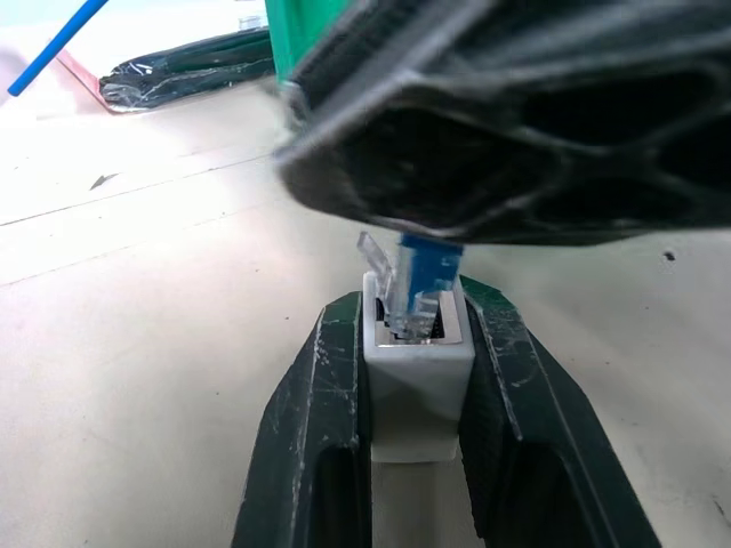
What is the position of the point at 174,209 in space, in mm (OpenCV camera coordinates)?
(-71, -25, 167)

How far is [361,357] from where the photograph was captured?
0.225 ft

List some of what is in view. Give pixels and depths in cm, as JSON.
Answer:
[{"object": "white coupler", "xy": [419, 348], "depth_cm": 6.9}]

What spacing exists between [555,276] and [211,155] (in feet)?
0.500

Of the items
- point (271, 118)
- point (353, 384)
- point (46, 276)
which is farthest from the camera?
point (271, 118)

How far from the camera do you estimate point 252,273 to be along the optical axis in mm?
135

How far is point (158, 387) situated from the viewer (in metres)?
0.105

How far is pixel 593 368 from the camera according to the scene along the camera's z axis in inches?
4.12

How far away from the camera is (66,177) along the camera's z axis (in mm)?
189

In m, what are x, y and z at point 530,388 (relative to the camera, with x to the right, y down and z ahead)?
(0.023, 0.016, 0.062)

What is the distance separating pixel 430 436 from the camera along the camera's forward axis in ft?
0.260

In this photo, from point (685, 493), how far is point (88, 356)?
0.444 feet

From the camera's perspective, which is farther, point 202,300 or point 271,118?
point 271,118

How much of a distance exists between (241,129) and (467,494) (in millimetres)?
197

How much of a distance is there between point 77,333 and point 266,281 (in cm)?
5.2

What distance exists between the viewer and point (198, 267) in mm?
139

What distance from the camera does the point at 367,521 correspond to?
0.212 feet
